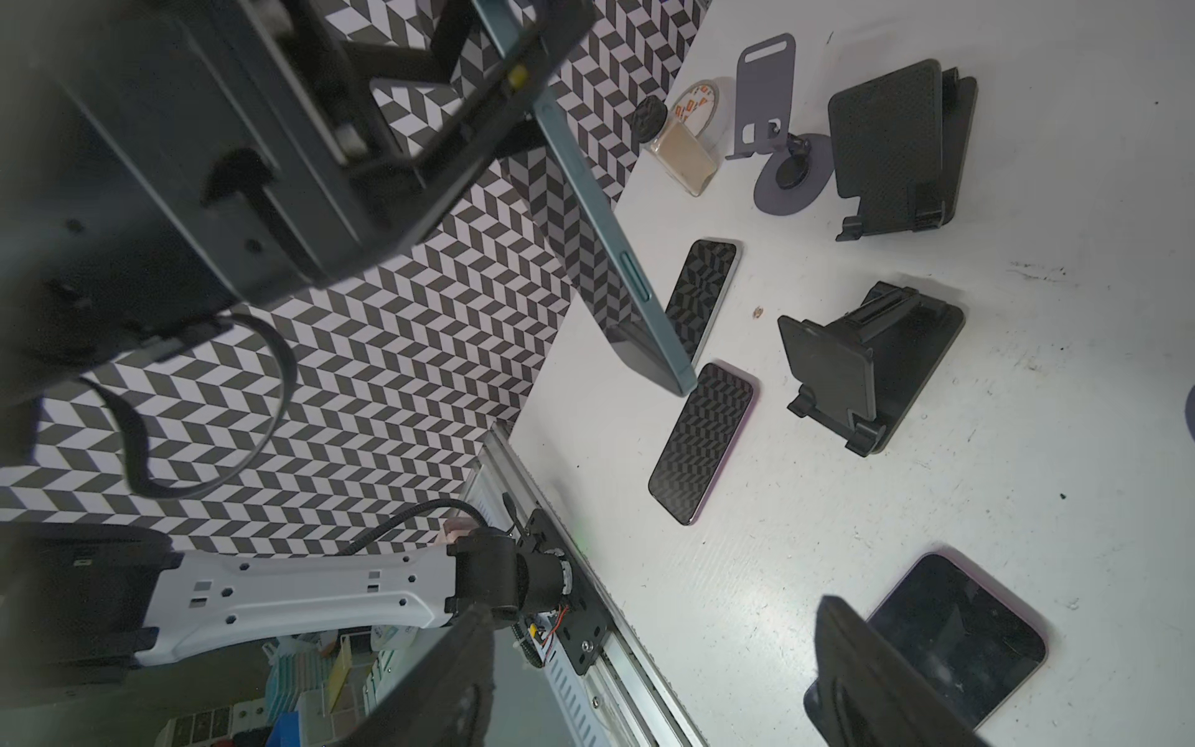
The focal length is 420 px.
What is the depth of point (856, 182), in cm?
30.5
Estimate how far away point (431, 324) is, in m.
0.583
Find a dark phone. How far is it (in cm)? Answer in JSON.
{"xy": [716, 408], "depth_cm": 41.4}
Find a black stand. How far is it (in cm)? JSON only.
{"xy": [902, 117], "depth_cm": 26.9}
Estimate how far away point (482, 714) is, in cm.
8.8
